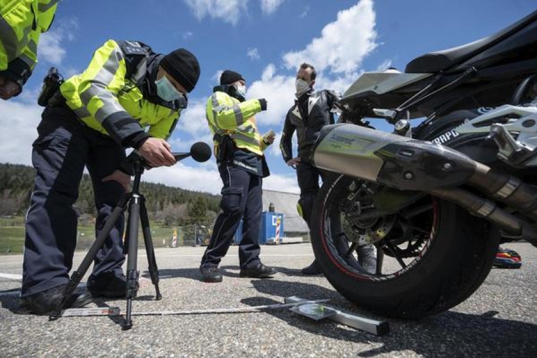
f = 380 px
What depth does the camera see the black boot seen at (52,301) at in m? Answer in JSON.
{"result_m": 1.47}
Range to the black trousers seen at (60,200) in m? Answer in JSON.
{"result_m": 1.63}
Is the tripod farther from the camera than point (436,289)? Answer in JSON.
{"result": true}
What distance is point (479,204) from the camera at in m? Answer in JSON.
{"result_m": 1.07}
How far does the camera sit from point (438,258) in m? Answer in JSON.
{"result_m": 1.19}
How far apart are the black trousers seen at (60,200) and the black boot seen at (52,301) in real space, point to point in m? Answer in JSON.
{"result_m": 0.42}
